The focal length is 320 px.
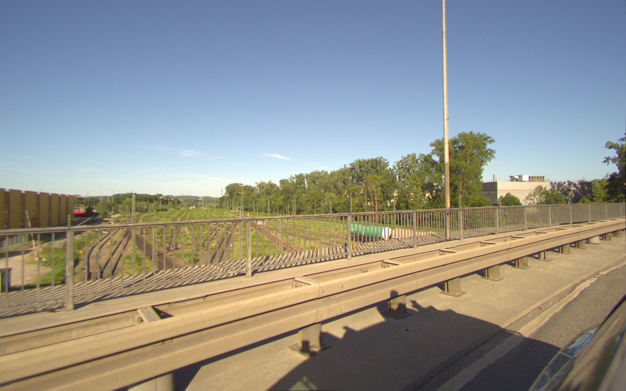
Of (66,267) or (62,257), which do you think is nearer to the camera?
(66,267)

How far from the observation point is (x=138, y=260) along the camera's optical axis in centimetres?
5338

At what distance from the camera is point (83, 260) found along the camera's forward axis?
5655cm

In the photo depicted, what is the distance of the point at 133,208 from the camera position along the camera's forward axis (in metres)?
54.7

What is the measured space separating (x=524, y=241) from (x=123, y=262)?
60.3 meters

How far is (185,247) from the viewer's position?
7087cm

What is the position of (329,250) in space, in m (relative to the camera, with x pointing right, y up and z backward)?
(4.12, -11.49, -65.75)

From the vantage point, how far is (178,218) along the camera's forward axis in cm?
484

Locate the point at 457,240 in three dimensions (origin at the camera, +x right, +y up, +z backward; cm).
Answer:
(447, -141, -973)

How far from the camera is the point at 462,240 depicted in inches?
380

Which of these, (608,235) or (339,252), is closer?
(608,235)

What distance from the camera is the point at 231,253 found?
2456 inches

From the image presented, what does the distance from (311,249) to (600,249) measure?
61.0 metres

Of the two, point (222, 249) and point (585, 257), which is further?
point (222, 249)

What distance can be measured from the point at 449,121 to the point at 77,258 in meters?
68.0

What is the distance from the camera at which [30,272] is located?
4710cm

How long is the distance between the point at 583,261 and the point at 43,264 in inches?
2677

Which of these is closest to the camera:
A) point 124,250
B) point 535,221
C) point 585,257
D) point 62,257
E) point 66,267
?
point 585,257

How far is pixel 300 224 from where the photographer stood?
6.35 metres

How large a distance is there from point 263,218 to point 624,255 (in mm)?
8563

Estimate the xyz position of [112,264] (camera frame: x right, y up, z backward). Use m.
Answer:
(-31.87, -11.43, -52.64)

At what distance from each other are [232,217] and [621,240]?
1146 cm

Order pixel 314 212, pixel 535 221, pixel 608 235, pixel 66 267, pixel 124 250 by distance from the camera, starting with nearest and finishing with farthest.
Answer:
pixel 314 212 → pixel 608 235 → pixel 535 221 → pixel 66 267 → pixel 124 250
